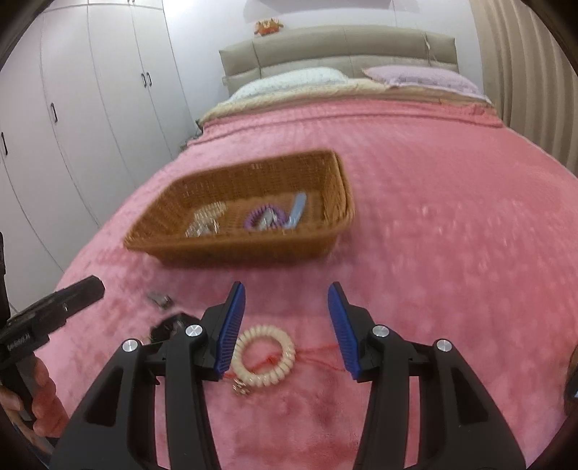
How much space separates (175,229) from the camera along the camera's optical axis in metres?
0.326

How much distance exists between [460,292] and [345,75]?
1590 mm

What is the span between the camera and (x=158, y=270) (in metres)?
0.272

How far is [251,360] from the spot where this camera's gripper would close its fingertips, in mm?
80

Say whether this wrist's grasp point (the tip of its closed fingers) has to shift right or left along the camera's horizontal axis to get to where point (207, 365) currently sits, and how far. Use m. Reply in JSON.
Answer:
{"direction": "left", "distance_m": 0.028}

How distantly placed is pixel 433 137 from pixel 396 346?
0.650 metres

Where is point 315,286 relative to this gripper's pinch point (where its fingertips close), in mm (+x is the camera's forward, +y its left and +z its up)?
(80, -25, -13)

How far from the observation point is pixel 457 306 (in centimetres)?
15.2

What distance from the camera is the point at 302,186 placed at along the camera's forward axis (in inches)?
13.04

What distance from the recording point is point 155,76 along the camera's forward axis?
1209mm

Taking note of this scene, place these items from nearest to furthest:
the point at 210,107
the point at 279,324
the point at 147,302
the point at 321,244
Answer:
the point at 279,324 → the point at 321,244 → the point at 147,302 → the point at 210,107

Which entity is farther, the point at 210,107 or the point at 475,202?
the point at 210,107

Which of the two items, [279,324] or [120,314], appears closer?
[279,324]

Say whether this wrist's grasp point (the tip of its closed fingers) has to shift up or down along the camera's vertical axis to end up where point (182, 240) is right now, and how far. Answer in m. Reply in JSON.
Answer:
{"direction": "up", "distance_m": 0.031}

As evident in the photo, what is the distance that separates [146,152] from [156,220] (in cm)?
141.2

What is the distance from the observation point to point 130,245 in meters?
0.227

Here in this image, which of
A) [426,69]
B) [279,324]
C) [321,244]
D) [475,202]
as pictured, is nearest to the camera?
[279,324]

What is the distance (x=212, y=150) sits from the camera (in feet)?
2.358

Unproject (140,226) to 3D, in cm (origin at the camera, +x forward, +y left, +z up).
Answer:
(26.8, 21.1, 1.2)

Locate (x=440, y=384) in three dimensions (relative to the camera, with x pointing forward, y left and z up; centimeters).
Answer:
(4.6, -4.9, -4.8)

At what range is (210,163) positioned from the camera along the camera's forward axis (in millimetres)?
593

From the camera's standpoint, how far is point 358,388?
0.127 m

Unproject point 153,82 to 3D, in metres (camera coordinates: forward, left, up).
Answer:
(1.211, 1.072, 1.207)

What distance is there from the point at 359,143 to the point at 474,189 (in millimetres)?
303

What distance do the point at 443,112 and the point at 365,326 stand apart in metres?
1.145

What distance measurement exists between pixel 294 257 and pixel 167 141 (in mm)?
1781

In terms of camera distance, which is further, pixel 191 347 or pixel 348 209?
pixel 348 209
